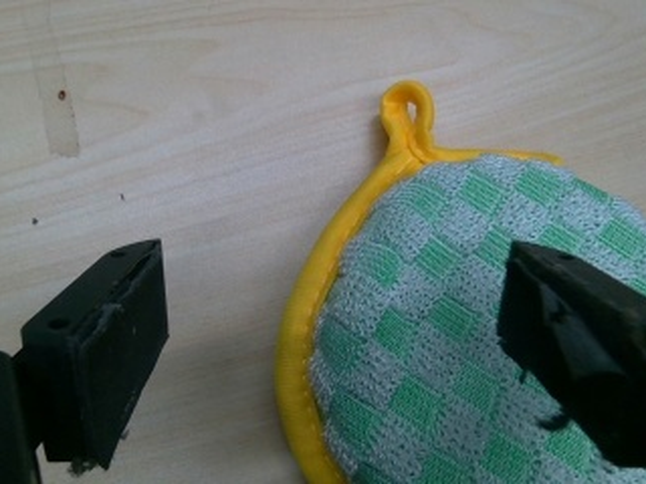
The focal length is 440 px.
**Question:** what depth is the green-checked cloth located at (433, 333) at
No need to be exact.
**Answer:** about 107 millimeters

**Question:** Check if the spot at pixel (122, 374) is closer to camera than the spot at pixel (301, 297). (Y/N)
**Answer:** Y

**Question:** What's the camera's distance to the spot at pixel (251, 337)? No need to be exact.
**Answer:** about 131 millimeters

